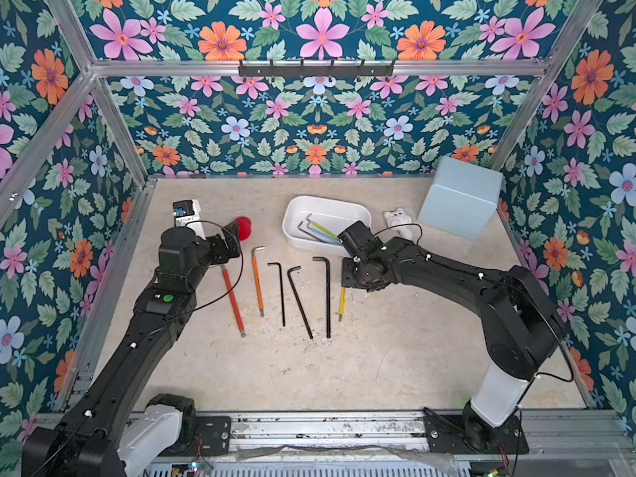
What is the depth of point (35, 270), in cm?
79.5
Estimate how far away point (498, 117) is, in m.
1.09
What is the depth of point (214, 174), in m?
1.27
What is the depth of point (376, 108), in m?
1.07
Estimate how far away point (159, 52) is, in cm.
92.9
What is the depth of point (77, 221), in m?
0.94
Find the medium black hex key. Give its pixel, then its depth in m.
(298, 298), 0.952 m
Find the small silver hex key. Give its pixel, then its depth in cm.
(299, 226), 109.6 cm
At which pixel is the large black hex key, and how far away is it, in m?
(329, 318), 0.912 m
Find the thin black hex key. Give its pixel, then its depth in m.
(268, 263), 1.017 m
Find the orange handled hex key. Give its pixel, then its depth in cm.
(259, 247), 105.0 cm
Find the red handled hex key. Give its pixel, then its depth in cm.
(243, 333), 89.2 cm
